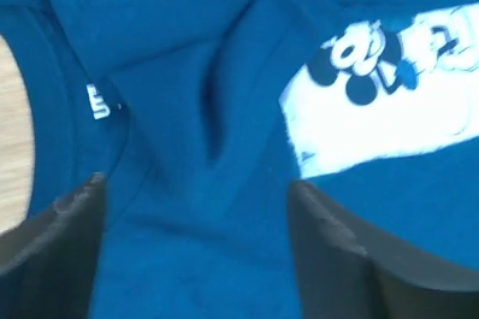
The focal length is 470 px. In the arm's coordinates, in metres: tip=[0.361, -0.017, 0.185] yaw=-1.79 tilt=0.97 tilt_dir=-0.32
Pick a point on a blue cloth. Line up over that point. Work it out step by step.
Blue cloth: pixel (159, 39)
Going straight down, the gripper lands at: (168, 176)
Offset right in the picture ~ -0.005 m
Offset up in the picture ~ 0.091 m
Picture right, in the arm's axes = (cos(yaw), sin(yaw)) = (cos(-1.79), sin(-1.79)) = (-0.217, -0.976)
Picture up, in the arm's axes = (-sin(yaw), cos(yaw)) = (0.976, -0.217)
Move = offset right * picture right + offset up * picture up = -0.005 * (-0.217, -0.976) + 0.091 * (0.976, -0.217) = (0.090, -0.015) m
New position = tip + move = (0.361, -0.017) + (0.090, -0.015) = (0.451, -0.032) m
Length of the move = sqrt(0.090**2 + (-0.015)**2) = 0.091 m
Lined up before moving (within 0.02 m)? 0.091 >= 0.02, so no
